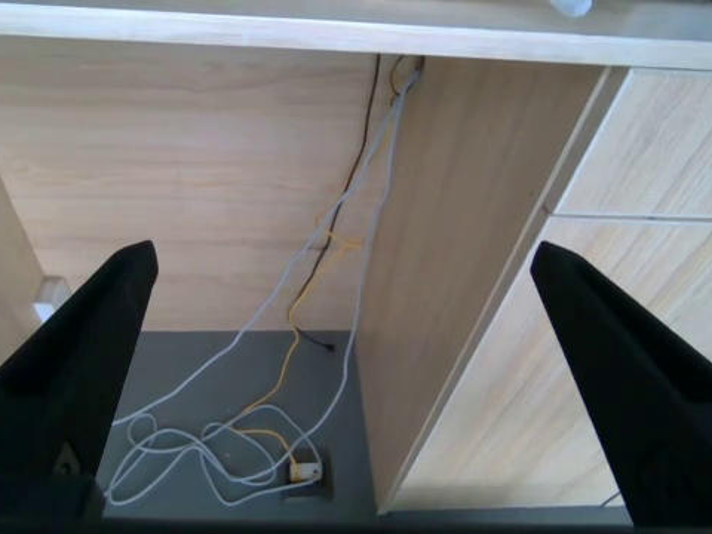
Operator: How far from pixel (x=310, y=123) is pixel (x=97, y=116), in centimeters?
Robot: roughly 37.1 centimeters
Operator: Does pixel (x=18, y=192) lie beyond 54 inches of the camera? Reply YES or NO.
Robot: NO
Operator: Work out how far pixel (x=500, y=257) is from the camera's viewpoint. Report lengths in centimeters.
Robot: Roughly 51.0 centimeters from the viewpoint.
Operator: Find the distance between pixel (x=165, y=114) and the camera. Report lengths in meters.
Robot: It's 0.850 meters away.
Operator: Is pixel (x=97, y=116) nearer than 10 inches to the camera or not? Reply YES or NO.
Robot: NO
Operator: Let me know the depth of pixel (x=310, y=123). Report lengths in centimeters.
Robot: The camera is 89.1 centimeters from pixel (x=310, y=123).
